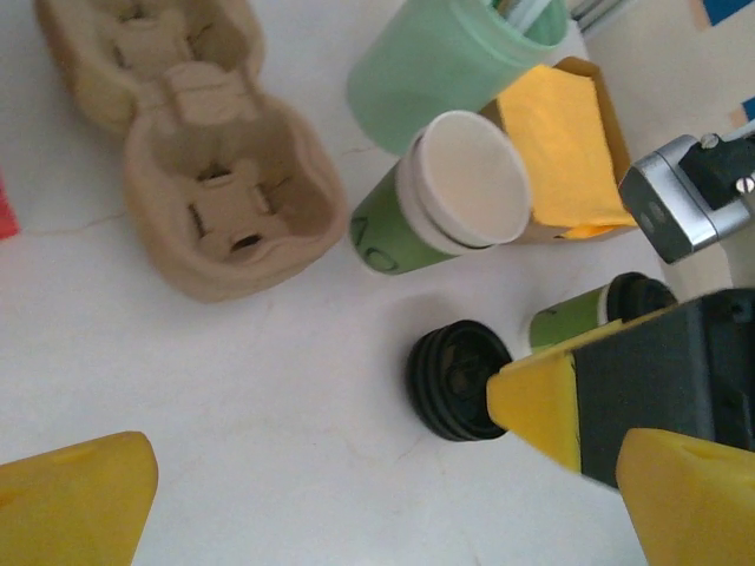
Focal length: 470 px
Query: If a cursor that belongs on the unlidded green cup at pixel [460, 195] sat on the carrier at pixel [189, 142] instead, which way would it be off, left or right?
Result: left
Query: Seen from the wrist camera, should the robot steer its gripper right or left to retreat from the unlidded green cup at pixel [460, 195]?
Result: left
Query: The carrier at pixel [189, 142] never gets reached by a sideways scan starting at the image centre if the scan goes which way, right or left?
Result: right
